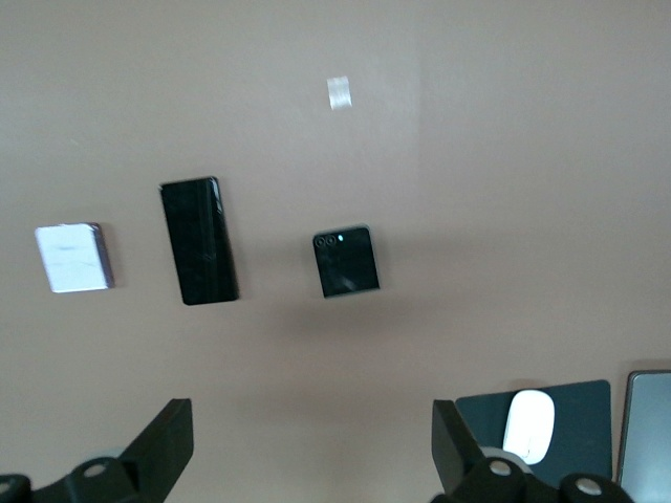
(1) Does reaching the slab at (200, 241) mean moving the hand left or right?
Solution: In the photo, the slab at (200, 241) is found to the left of the gripper.
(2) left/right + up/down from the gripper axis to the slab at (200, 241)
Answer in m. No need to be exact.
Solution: Aligning the claw with the slab at (200, 241) in the gripper frame takes 0.16 m to the left and 0.05 m up.
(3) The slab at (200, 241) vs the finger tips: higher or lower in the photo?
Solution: In the photo, the slab at (200, 241) appears higher than the finger tips.
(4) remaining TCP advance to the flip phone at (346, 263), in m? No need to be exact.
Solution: The fingertips would draw even with the flip phone at (346, 263) after a forward move of 0.35 m.
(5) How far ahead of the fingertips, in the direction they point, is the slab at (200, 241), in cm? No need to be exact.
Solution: Measured along the approach axis, the fingertips are short of the slab at (200, 241) by 35 cm.
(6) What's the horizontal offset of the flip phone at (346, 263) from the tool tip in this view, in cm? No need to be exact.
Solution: The off-center distance of the flip phone at (346, 263) from the gripper centerline is 2 cm to the right.
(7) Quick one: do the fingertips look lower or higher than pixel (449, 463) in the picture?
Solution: The fingertips are higher in the picture.
